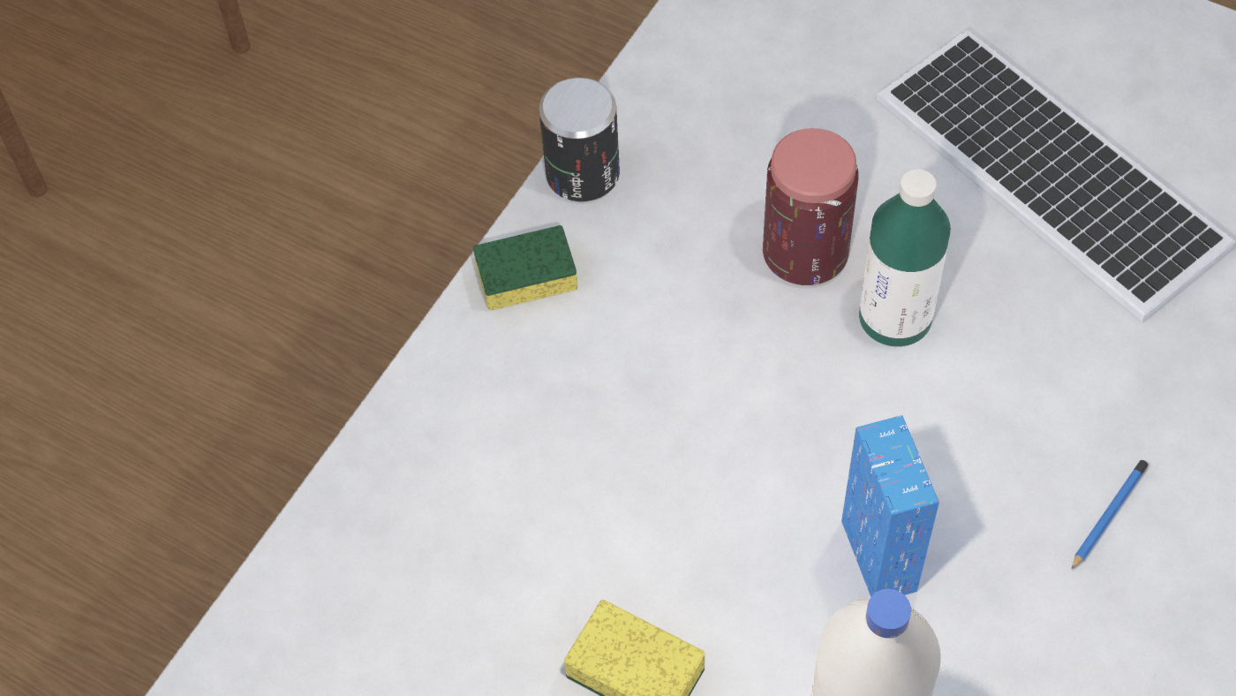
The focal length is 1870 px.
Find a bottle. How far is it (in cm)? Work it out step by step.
Position in the image: (904, 263)
Edges: (867, 251), (943, 264)
Span in pixels = √((943 − 867)² + (264 − 251)²) = 77 px
Real span ≈ 6.8 cm
Depth = focal length × real span / span in pixels = 1870 × 6.8 / 77 = 165.1 cm
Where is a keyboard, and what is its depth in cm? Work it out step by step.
Position in the image: (1057, 174)
Edges: (923, 60), (1190, 282)
Span in pixels = √((1190 − 923)² + (282 − 60)²) = 347 px
Real span ≈ 35.6 cm
Depth = focal length × real span / span in pixels = 1870 × 35.6 / 347 = 191.9 cm
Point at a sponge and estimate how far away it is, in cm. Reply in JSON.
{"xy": [631, 657], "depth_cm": 156.5}
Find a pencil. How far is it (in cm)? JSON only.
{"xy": [1110, 512], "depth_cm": 165.3}
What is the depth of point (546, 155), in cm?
182.3
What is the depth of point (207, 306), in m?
2.63
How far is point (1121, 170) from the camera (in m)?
1.84
